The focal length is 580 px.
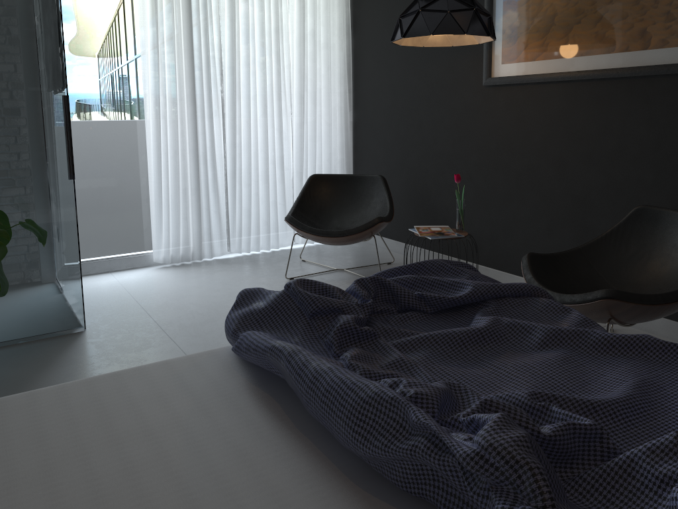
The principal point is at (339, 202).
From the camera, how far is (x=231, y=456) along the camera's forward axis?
1250 mm

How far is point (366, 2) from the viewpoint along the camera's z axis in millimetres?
4975

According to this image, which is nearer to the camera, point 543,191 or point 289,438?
point 289,438

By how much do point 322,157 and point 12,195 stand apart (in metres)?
2.76

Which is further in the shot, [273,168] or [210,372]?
[273,168]

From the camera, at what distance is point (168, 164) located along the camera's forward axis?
448 centimetres

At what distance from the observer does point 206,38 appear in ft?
14.7

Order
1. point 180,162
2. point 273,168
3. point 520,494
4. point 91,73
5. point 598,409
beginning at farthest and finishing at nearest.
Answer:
point 273,168 → point 180,162 → point 91,73 → point 598,409 → point 520,494

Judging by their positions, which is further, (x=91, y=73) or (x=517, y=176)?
(x=91, y=73)

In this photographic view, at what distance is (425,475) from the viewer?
1056 millimetres

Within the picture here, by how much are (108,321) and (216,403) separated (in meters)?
2.13

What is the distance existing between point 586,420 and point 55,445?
113cm

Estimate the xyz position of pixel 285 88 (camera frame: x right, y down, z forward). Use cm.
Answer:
(-45, -95, 489)

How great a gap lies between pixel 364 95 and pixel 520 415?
4.23m

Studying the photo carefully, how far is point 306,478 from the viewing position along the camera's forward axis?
117cm

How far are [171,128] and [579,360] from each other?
12.0ft

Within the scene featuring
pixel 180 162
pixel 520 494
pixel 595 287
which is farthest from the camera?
pixel 180 162

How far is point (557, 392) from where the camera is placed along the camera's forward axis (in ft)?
4.45

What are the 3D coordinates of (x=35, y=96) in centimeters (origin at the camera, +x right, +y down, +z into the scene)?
(-153, -53, 294)

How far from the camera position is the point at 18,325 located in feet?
9.94

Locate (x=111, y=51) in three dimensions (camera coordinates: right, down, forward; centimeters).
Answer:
(-166, -110, 427)

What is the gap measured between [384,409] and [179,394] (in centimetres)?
69

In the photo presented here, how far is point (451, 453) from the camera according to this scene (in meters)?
0.93
